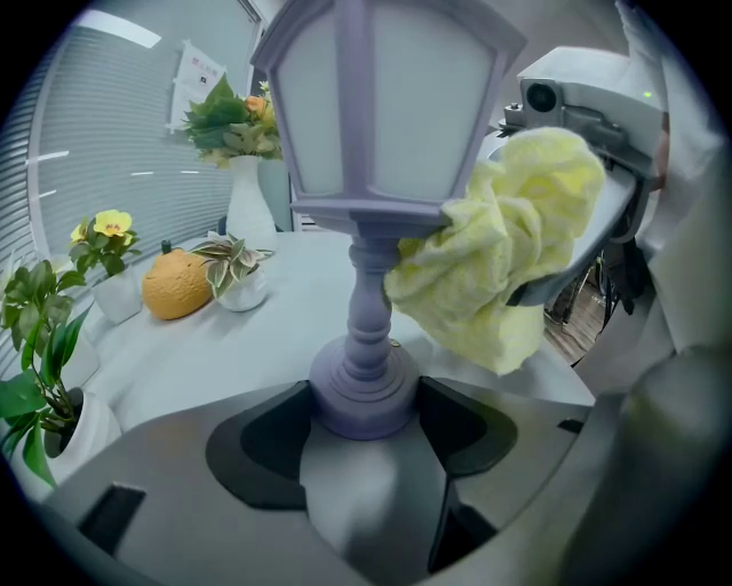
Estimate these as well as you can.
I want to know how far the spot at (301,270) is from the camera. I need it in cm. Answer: 28.0 cm
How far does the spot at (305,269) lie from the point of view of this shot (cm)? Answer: 28.3 cm
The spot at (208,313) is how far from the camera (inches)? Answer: 6.5 in
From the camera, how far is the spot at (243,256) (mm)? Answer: 142 mm
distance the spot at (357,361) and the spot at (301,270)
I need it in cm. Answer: 24.3 cm
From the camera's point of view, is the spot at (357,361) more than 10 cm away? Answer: nope
